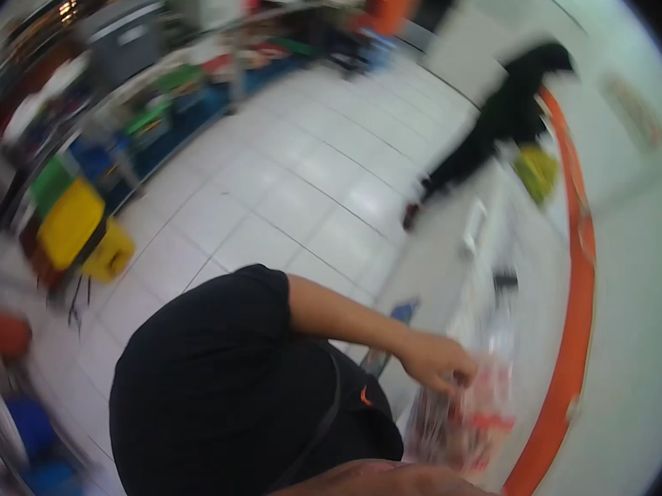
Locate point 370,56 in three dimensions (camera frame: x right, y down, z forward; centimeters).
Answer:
(44.8, -200.9, 219.8)

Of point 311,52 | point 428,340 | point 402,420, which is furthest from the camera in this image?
point 311,52

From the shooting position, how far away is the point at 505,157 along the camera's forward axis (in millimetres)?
1085

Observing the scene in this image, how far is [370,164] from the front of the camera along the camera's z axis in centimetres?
186.3

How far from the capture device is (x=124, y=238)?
118.2 cm

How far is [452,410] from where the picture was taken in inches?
17.73

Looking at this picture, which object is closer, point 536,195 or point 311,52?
point 536,195

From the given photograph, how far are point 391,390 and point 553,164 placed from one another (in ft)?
4.288

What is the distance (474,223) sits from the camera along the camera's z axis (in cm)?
87.6

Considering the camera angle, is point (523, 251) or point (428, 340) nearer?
point (428, 340)

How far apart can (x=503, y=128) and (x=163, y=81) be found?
1.985 meters

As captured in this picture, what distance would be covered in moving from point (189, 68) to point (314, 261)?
1563mm

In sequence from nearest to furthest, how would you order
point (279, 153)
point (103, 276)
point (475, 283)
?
point (475, 283) < point (103, 276) < point (279, 153)

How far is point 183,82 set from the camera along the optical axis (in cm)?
128.4

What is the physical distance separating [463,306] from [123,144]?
1.795m

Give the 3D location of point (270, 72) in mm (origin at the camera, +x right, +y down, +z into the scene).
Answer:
(-513, -1589, 1935)

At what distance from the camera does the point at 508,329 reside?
0.730 meters

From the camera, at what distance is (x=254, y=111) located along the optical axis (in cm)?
174.7

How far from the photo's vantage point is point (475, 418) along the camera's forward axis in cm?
38.9

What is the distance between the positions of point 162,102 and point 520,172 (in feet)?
6.606

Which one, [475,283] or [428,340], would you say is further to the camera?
[475,283]

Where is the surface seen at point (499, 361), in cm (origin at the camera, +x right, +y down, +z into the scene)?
(35.8, 22.9, 43.0)

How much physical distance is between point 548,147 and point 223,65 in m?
2.297
